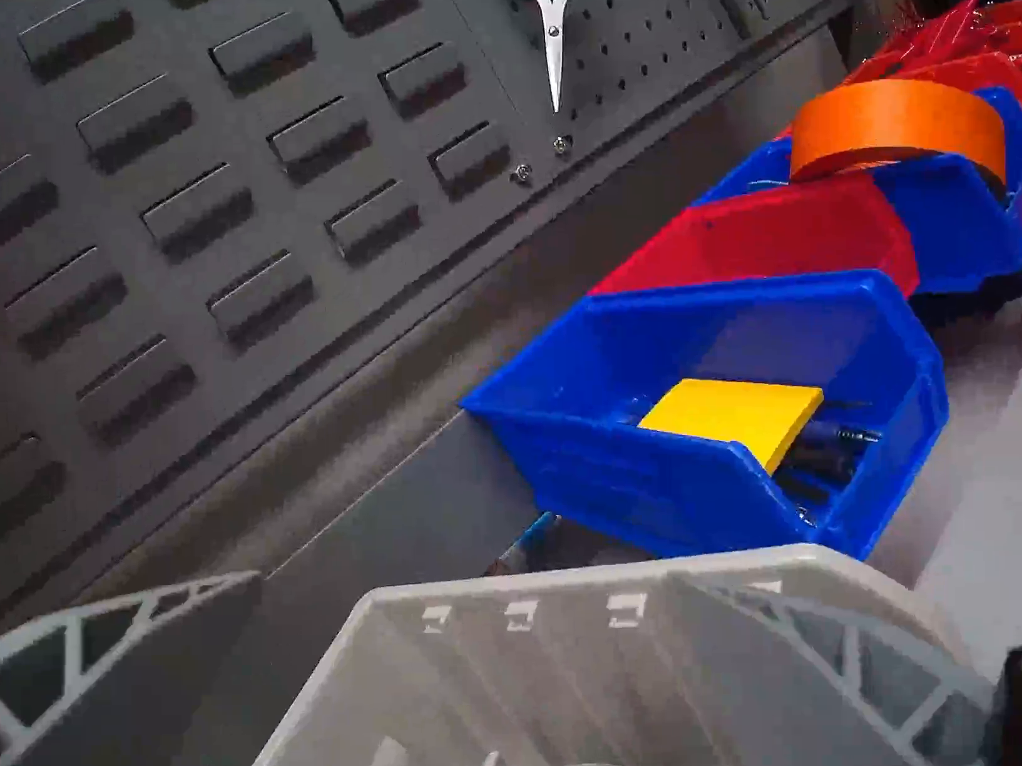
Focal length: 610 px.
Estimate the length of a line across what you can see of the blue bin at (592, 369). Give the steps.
Actual size ≈ 19.5 cm
Opposite edges: (500, 441), (946, 407)
Size in pixels = √((946 - 500)² + (441 - 407)²) = 447 px
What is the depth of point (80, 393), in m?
0.263
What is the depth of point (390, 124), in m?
0.321
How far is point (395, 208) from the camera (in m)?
0.321
